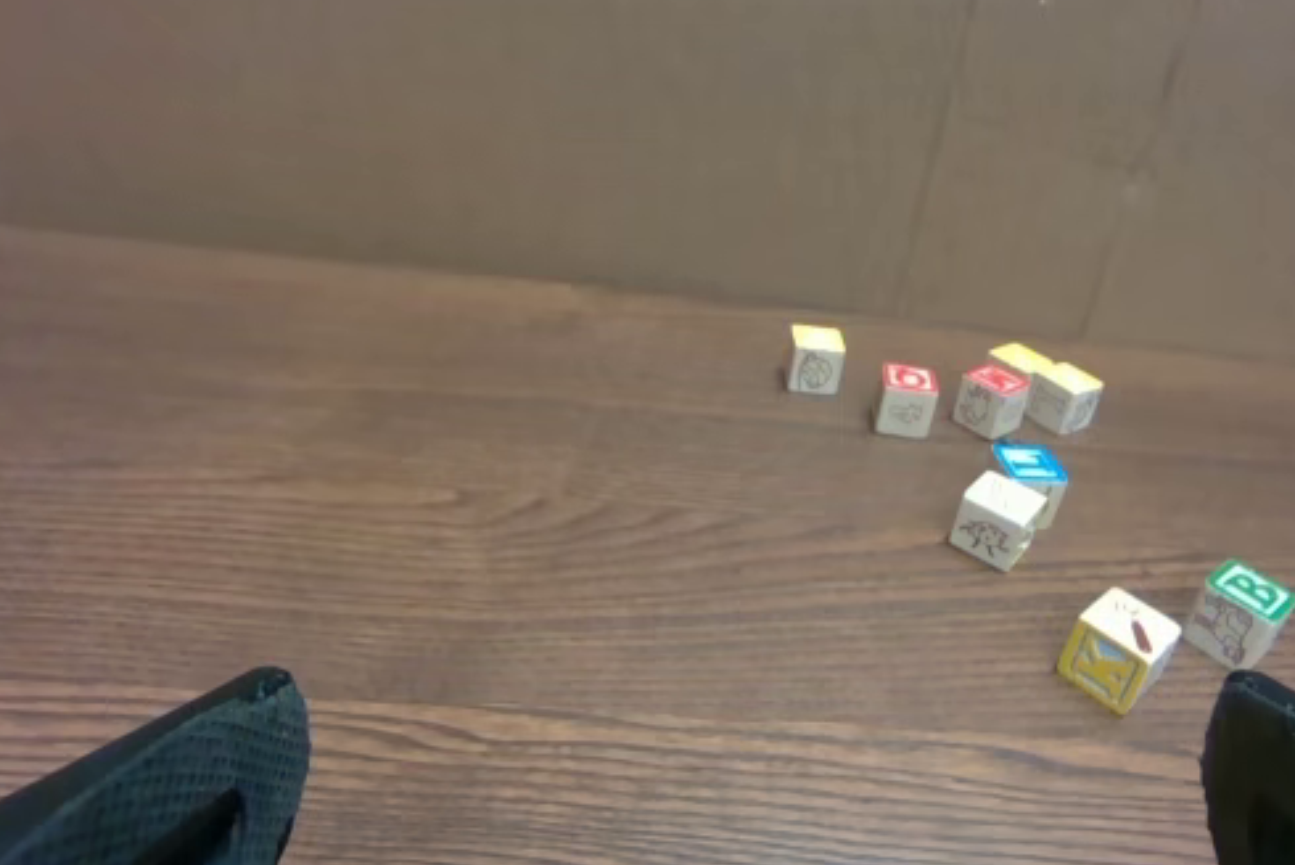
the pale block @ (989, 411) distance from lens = 491 mm
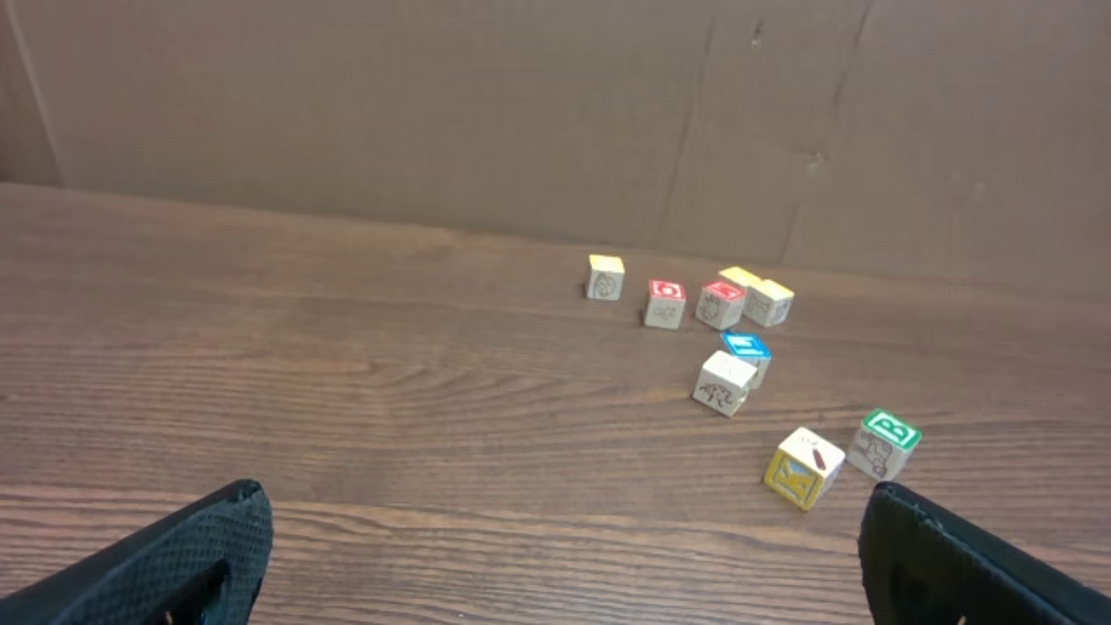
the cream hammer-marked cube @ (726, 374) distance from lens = 386 mm
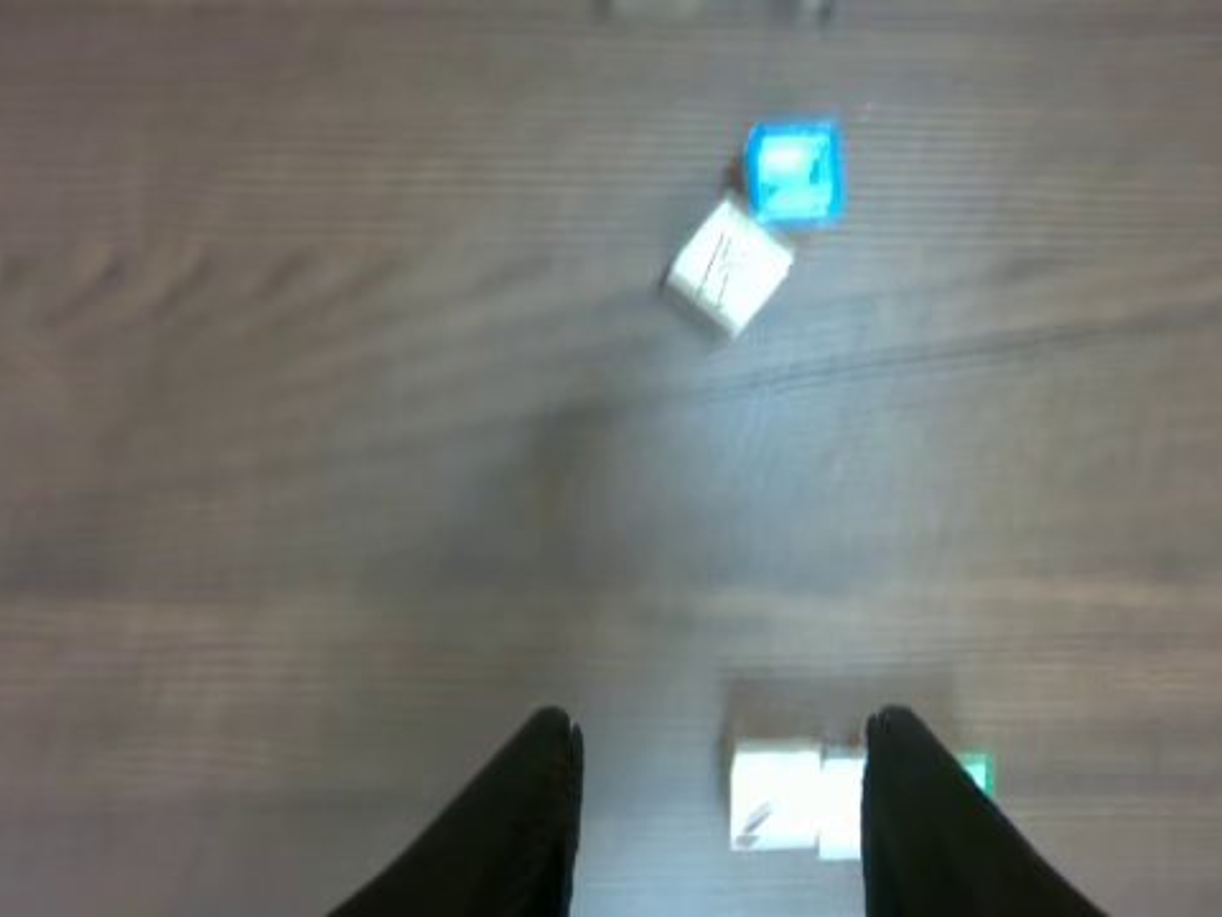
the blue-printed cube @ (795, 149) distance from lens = 267 mm
